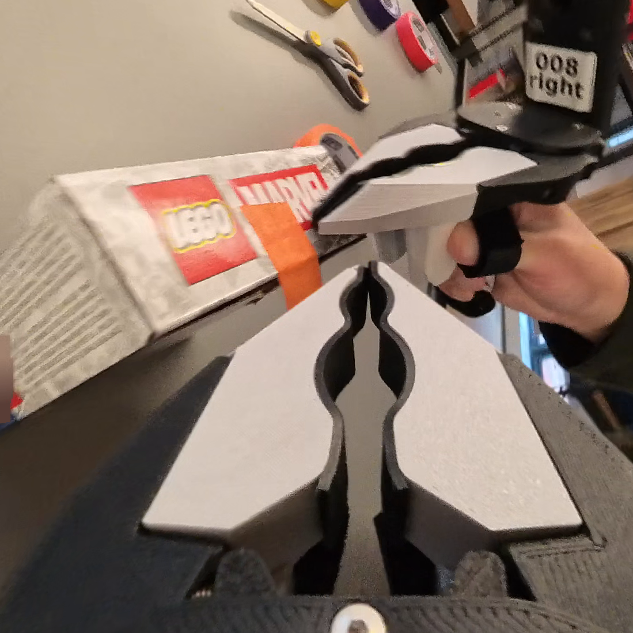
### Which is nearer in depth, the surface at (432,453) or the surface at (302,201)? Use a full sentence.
From the camera's viewpoint, the closer of the surface at (432,453) and the surface at (302,201) is the surface at (432,453).

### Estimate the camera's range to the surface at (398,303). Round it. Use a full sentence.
The camera is separated from the surface at (398,303) by 11 centimeters.

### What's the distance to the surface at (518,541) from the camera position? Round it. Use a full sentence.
Looking through the camera, the surface at (518,541) is about 6 centimeters away.

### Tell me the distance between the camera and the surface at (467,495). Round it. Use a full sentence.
The camera sees the surface at (467,495) at a depth of 7 centimeters.

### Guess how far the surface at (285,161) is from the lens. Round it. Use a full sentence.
Measured from the camera, the surface at (285,161) is 18 centimeters away.

